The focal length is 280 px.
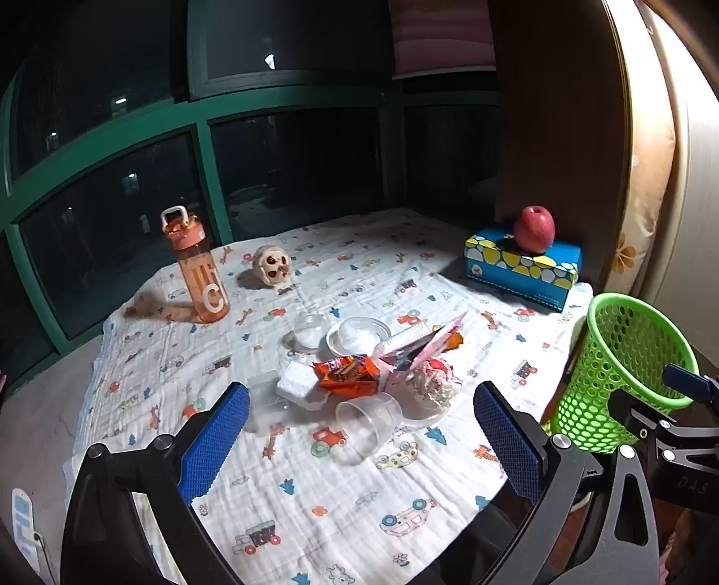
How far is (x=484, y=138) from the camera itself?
2.032ft

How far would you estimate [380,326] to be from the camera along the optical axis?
42.9 cm

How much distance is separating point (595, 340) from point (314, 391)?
38.5 cm

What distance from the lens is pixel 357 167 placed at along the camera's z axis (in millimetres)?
843

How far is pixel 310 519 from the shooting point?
20.7 cm

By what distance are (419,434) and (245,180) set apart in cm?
71.1

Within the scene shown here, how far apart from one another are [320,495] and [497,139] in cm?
84.2

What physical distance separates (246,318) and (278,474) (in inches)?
12.61

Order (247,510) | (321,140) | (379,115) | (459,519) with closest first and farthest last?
1. (459,519)
2. (247,510)
3. (321,140)
4. (379,115)

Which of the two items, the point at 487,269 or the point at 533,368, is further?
the point at 487,269

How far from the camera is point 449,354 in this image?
376 mm

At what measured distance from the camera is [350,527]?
19.7 cm

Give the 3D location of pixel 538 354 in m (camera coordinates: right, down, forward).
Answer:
(0.263, 0.071, 0.340)

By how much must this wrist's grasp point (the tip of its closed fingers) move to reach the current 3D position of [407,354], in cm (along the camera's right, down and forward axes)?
(5.0, 1.5, 14.9)

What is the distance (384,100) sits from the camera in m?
0.742

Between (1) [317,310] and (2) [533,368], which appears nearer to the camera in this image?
(2) [533,368]

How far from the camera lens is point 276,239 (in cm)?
75.2

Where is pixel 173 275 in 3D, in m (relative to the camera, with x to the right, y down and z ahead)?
(-0.484, -0.080, 0.602)

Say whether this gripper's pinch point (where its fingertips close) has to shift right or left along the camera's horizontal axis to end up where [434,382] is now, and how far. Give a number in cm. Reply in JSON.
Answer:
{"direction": "right", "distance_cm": 8.2}

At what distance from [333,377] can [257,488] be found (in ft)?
0.505

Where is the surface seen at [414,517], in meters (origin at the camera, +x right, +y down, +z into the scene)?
(0.052, 0.196, 0.198)

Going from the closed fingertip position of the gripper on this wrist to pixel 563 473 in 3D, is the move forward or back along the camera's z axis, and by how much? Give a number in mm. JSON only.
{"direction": "back", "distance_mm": 81}

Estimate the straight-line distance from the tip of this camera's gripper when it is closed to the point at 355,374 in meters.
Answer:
0.170

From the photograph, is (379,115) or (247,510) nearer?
(247,510)

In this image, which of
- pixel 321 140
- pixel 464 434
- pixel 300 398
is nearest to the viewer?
pixel 464 434

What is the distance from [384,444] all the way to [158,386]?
0.370 metres

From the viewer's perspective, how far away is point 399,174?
3.026 feet
